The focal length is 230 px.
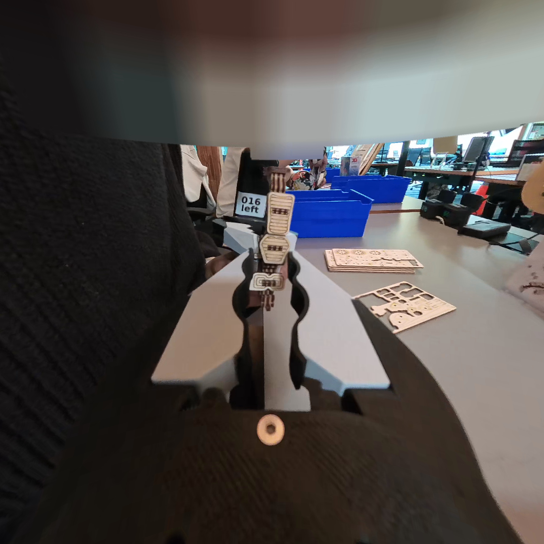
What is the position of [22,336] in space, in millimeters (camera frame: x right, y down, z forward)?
(-98, 25, 90)

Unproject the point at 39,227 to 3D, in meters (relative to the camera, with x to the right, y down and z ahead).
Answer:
(-0.091, -0.018, 0.089)

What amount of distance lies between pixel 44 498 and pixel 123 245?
5.17 inches

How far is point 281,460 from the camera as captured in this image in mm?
45

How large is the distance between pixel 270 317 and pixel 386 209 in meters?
0.82

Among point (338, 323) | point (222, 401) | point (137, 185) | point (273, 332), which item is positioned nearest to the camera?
point (222, 401)

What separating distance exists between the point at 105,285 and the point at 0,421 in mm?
63

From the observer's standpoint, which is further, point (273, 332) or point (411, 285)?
point (411, 285)

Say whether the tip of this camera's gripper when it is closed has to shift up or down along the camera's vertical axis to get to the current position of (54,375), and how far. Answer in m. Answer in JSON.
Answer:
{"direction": "down", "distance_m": 0.061}

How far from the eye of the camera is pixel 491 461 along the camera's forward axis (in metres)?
0.17

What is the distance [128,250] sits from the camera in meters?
0.16

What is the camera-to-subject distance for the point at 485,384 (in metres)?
0.23

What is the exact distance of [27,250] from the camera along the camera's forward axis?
86 millimetres

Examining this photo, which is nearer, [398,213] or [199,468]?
[199,468]

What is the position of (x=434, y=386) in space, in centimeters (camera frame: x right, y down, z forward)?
(4.5, 3.1, 6.3)

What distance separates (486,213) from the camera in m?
2.18

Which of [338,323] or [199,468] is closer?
[199,468]

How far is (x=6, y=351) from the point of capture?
0.284ft

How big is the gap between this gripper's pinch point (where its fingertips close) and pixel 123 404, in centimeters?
11.3

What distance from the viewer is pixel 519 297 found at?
353mm

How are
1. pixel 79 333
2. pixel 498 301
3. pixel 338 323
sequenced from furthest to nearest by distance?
1. pixel 498 301
2. pixel 79 333
3. pixel 338 323

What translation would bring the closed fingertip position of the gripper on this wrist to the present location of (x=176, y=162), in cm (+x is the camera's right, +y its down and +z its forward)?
(-10.9, -11.0, 10.8)

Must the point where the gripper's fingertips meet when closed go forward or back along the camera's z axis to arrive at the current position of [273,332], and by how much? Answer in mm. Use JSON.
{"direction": "forward", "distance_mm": 159}

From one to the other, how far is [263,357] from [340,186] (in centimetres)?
108.3

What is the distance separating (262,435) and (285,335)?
0.850 ft

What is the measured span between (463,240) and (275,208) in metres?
0.69

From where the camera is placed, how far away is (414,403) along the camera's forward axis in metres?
0.06
